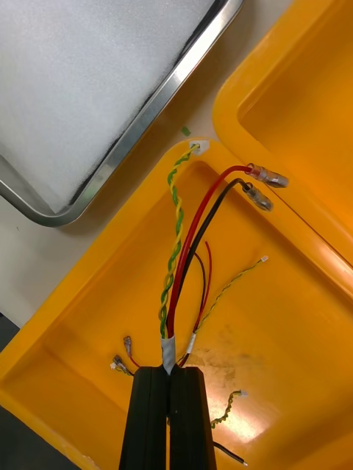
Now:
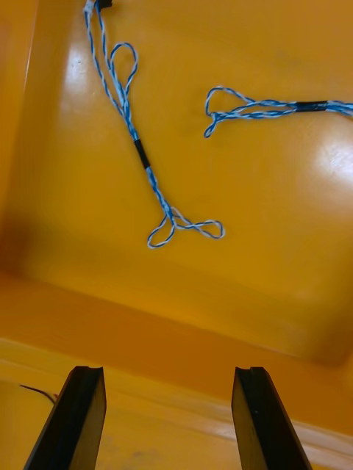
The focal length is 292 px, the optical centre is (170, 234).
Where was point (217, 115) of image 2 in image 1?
out of view
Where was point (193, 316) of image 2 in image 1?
out of view
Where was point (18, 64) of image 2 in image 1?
out of view
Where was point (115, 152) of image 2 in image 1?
out of view
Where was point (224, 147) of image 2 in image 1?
out of view
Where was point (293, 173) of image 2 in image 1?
out of view
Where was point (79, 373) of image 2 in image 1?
on the gripper
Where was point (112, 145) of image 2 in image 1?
out of view
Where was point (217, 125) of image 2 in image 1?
out of view
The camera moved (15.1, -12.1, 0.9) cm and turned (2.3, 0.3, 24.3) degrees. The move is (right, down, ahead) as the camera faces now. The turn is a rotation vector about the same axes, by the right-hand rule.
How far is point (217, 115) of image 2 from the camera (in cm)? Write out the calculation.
Match in image 1: out of view, so can't triangulate
Estimated depth ≈ 19.3 cm
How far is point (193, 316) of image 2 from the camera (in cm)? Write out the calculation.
Match in image 1: out of view, so can't triangulate
Estimated depth ≈ 23.5 cm
